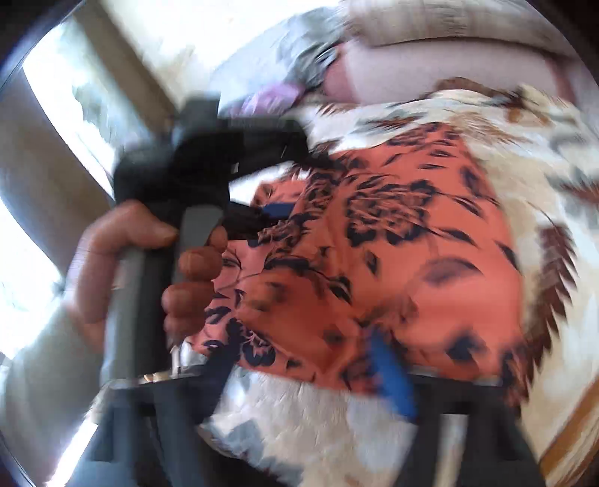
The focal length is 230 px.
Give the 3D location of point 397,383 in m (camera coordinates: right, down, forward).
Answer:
(0.033, 0.043, 0.070)

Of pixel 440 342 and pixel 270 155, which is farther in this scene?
pixel 270 155

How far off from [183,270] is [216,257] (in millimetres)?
21

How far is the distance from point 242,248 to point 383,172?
0.154 meters

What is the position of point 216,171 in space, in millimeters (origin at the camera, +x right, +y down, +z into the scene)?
(-55, -58, 130)

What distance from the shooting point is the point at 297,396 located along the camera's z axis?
0.498 ft

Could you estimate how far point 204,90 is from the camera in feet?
2.897

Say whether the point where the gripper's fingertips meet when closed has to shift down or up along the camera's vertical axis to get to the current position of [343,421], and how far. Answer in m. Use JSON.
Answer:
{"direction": "down", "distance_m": 0.071}

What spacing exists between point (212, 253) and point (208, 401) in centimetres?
8.0

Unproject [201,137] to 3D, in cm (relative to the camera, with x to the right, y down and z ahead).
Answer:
(-5.6, -6.9, 10.3)

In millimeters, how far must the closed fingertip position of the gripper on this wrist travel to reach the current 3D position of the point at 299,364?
25

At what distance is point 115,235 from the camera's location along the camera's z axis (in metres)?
0.094

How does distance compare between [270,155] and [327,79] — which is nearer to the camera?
[270,155]

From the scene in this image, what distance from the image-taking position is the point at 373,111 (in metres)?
0.428

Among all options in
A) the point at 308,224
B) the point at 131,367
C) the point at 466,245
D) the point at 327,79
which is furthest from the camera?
the point at 327,79

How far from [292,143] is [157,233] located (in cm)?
9.9

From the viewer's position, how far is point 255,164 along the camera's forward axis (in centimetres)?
14.1

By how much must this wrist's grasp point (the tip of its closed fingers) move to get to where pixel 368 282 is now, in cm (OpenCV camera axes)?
(3.6, -2.6, 0.1)

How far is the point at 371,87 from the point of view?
451mm

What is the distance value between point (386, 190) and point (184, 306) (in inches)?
6.52

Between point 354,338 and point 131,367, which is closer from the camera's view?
point 131,367

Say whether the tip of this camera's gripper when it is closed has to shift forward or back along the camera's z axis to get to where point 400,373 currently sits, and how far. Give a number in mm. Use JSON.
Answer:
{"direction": "back", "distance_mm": 56}

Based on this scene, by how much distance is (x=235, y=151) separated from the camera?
4.85 inches

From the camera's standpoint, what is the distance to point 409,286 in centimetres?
11.2

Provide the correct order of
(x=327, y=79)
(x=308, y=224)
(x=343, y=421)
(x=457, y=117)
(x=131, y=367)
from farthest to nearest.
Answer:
1. (x=327, y=79)
2. (x=457, y=117)
3. (x=308, y=224)
4. (x=343, y=421)
5. (x=131, y=367)

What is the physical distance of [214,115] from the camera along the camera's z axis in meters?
0.107

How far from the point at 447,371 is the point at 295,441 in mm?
120
